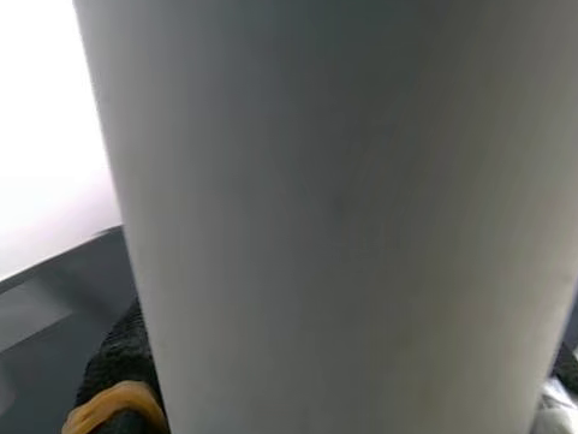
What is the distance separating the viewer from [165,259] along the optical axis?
2.22 inches

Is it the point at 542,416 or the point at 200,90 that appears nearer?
the point at 200,90

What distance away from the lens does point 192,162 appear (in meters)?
0.05

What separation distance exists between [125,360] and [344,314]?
0.03 meters

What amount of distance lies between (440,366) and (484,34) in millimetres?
35

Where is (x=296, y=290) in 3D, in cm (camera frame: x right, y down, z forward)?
(0.1, 0.7, 5.1)

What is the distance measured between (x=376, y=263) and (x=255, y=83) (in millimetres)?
21

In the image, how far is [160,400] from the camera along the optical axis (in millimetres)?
63

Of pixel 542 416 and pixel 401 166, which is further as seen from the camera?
pixel 542 416

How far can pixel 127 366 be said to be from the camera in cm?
6.3

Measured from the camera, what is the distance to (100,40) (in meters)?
0.05

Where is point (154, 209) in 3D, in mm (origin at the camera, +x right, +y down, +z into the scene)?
(-15, -1, 53)

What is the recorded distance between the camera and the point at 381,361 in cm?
5.5

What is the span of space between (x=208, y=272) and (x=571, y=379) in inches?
2.01

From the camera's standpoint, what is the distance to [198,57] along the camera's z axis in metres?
0.04

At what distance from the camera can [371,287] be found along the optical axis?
0.05 meters

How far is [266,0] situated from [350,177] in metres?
0.02

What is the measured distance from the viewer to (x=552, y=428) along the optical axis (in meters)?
0.07

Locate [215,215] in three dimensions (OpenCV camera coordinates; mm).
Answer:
(-7, 0, 49)

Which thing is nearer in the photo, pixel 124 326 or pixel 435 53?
pixel 435 53
